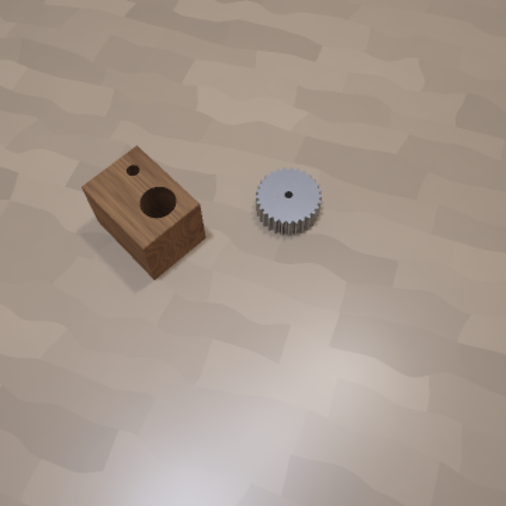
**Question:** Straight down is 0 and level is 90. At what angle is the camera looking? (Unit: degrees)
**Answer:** 27 deg

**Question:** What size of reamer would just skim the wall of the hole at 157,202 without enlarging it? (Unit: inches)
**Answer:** 0.9 in

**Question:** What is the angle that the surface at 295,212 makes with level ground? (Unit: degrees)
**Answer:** 1 deg

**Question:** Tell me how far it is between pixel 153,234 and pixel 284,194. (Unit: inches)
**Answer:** 3.9 in

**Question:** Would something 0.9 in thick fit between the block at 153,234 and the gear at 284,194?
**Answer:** Yes

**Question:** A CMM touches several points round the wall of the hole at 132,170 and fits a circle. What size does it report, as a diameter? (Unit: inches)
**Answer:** 0.3 in

